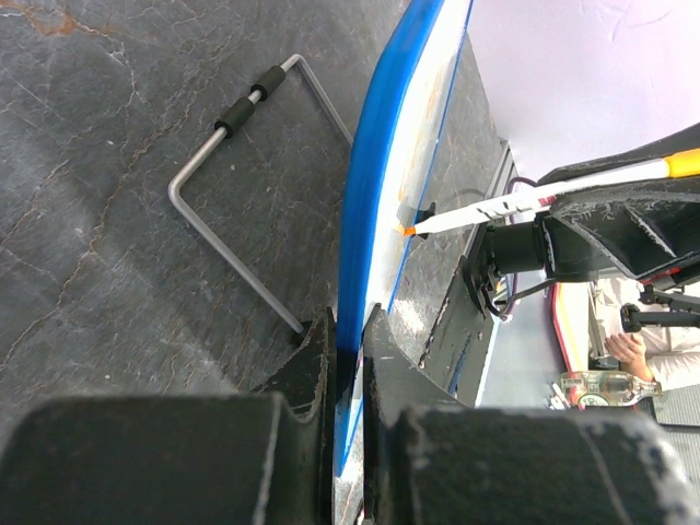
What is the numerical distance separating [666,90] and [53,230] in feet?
2.592

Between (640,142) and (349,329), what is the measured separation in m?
0.785

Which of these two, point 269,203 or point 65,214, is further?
point 269,203

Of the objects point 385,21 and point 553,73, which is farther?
point 553,73

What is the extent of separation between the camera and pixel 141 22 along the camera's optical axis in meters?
0.191

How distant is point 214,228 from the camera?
211 millimetres

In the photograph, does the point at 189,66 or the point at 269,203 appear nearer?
the point at 189,66

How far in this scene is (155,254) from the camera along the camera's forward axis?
18.3 cm

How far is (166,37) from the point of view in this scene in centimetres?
20.2

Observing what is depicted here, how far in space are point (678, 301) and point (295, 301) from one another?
1.339m

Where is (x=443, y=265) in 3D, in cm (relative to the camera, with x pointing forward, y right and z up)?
(44.7, 9.0, -0.2)

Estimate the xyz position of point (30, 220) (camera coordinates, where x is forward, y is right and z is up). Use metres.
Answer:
(0.146, -0.113, 0.015)

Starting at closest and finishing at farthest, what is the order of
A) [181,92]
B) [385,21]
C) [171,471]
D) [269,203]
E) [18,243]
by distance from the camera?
[171,471]
[18,243]
[181,92]
[269,203]
[385,21]

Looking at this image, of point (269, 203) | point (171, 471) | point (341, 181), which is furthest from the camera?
point (341, 181)

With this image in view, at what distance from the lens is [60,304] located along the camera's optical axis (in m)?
0.150

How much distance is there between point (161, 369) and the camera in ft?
0.585

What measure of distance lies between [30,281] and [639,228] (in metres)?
0.278

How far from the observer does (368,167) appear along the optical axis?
9.6 centimetres

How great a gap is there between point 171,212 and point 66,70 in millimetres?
65

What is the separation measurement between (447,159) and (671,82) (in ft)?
1.332

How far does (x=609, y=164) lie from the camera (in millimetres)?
211

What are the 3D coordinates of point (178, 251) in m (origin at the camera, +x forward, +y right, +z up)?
(0.193, -0.080, 0.006)

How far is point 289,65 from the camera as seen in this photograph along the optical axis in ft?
0.898
